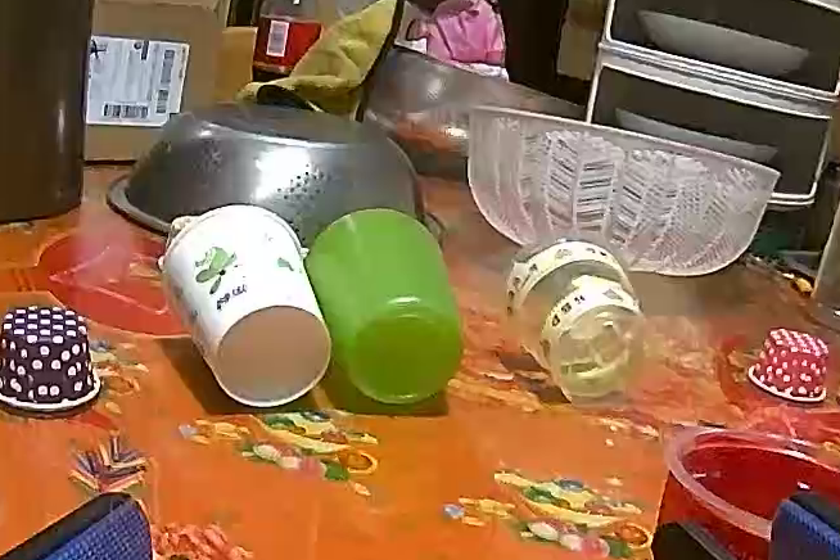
Q: I'm about to grab the white paper cup at pixel (248, 305). How wide is it? Answer in inches. Return JSON.
A: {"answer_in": 2.3}
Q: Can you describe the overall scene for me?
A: Various cups, bowls and kitchen containers are spread out on a table with a bright orange patterned covering. Metal bowls, a cardboard box and a rack sit towards the back. Parts of the gripper show at the bottom corners.
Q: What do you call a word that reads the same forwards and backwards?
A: It is called a palindrome.
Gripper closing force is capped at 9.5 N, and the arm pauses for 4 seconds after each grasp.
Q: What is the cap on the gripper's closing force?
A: 9.5 N
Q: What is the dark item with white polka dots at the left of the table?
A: A cupcake liner
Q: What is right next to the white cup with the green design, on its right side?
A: A green cup is right next to it.
